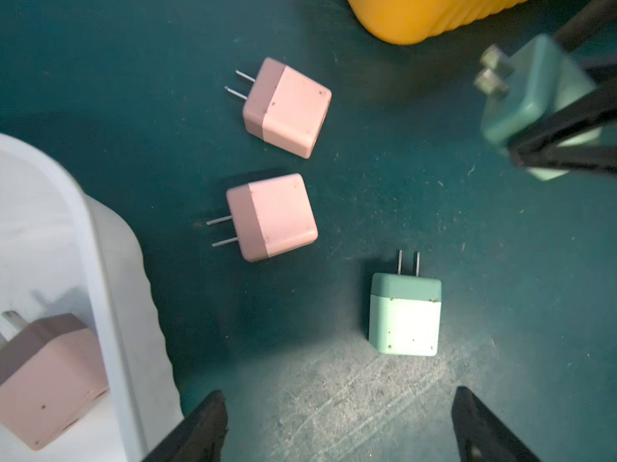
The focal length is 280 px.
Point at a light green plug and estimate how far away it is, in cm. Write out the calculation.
Pixel: (404, 314)
Endpoints: (369, 301), (440, 305)
Size in the image = √((440 − 369)² + (305 − 301)²) = 71 px
True size ≈ 4.3 cm
Depth = focal length × true size ÷ size in the image = 280 × 4.3 ÷ 71 = 17.0 cm
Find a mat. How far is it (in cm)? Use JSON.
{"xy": [548, 268], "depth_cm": 21.5}
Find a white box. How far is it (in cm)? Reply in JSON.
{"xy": [90, 224], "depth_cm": 10.7}
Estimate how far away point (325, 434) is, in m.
0.17
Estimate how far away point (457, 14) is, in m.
0.19
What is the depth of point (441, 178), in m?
0.21
